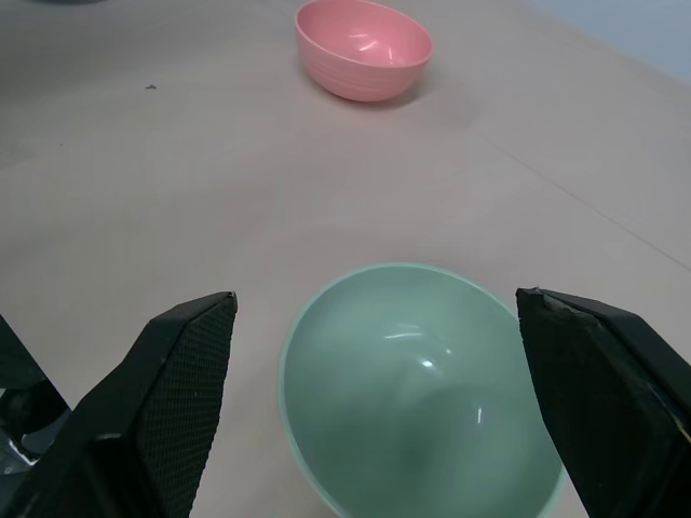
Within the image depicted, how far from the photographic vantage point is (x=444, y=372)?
0.23 meters

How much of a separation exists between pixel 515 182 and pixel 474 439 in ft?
0.83

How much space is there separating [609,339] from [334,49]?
1.409ft

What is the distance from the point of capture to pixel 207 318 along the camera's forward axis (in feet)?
0.27

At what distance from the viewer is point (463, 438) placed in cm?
21.5

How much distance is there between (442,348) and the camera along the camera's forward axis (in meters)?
0.24

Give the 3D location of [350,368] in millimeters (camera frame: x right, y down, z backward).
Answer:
(6, 58, -226)

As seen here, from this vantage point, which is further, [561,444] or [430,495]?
[430,495]

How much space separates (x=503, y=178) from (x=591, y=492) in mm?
353

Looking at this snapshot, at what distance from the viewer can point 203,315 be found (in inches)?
3.19

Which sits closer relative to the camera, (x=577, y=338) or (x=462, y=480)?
(x=577, y=338)

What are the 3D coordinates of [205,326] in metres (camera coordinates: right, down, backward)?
(-0.026, 0.013, -0.082)

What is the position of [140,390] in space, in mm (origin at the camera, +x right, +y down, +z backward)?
(-29, 19, -61)

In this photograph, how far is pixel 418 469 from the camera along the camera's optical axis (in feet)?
0.67

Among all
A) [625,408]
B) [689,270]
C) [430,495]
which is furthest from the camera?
[689,270]

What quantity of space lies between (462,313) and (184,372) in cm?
18.6

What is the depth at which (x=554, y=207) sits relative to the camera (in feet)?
1.23

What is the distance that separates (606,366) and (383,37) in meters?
0.45

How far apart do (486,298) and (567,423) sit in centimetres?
15.0

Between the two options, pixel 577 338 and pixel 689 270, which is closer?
pixel 577 338

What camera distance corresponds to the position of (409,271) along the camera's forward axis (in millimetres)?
226

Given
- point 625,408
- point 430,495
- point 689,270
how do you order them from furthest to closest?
point 689,270
point 430,495
point 625,408

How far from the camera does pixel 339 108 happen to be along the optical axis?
15.70 inches
